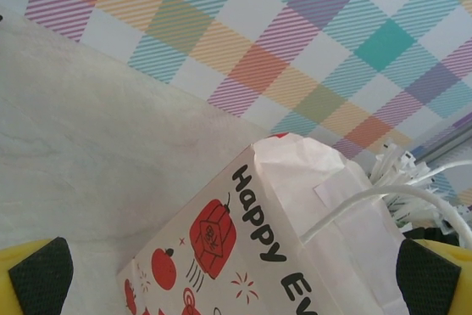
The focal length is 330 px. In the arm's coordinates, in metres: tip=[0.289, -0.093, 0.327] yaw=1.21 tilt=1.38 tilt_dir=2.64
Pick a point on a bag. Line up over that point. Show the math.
Bag: at (231, 254)
Where the gripper would land: below the image
Offset right in the image: about 0.077 m
Offset up in the image: about 0.077 m
Image right, in the arm's axes = (cos(yaw), sin(yaw)) = (cos(1.21), sin(1.21)) = (0.353, 0.936)
Image up, in the arm's axes = (-sin(yaw), cos(yaw)) = (-0.936, 0.353)
Move = offset right * image right + offset up * image up = 0.077 * (0.353, 0.936) + 0.077 * (-0.936, 0.353) = (-0.045, 0.099) m
New position = tip + move = (0.289, -0.093) + (-0.045, 0.099) = (0.244, 0.006) m
Length of the move = sqrt((-0.045)^2 + 0.099^2) = 0.109 m
Lined up already (within 0.02 m)? 0.109 >= 0.02, so no
